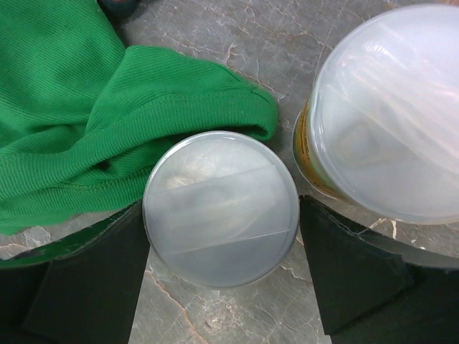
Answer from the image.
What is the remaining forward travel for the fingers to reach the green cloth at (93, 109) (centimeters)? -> Approx. 5.3cm.
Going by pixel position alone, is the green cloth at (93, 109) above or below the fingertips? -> Above.
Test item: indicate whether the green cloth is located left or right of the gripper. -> Left.
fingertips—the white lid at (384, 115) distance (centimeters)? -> Approx. 8.5cm.
